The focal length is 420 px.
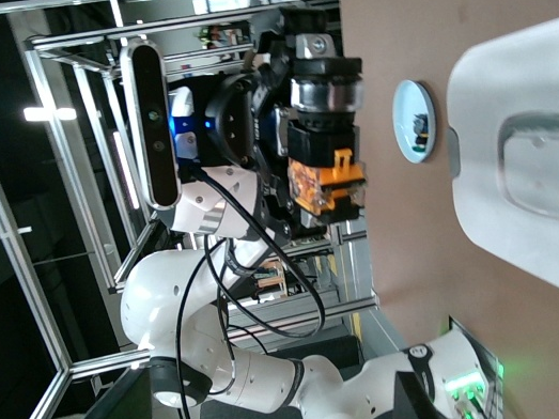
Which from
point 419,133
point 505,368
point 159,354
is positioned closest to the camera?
point 159,354

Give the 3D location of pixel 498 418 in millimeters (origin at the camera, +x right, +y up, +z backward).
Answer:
(456, -435, -810)

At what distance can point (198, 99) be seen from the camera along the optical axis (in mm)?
317

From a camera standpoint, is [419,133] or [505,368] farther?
[419,133]

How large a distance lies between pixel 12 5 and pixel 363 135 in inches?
43.12

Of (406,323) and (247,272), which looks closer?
(247,272)

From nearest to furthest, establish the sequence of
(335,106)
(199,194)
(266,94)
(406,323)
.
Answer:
(335,106) → (266,94) → (199,194) → (406,323)

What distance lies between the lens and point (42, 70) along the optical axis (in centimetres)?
208.5

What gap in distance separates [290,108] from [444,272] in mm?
829

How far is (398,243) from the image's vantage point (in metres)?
1.212

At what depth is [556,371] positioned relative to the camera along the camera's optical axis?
0.615 meters

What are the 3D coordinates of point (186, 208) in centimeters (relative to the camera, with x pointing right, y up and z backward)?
(-8.9, 0.0, -40.4)

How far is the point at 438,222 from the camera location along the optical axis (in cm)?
92.9

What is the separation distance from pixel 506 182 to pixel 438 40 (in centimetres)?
48.0

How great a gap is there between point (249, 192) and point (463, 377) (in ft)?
2.452

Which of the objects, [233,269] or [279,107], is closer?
[279,107]

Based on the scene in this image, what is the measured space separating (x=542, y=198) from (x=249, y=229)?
0.956 ft

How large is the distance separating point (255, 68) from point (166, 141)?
3.22 inches

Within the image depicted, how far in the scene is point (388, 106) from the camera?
1.106 meters

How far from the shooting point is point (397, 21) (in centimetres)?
96.3

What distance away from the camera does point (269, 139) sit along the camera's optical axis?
0.880ft

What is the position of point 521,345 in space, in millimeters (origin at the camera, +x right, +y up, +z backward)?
(429, -242, -696)

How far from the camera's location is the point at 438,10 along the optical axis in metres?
0.780
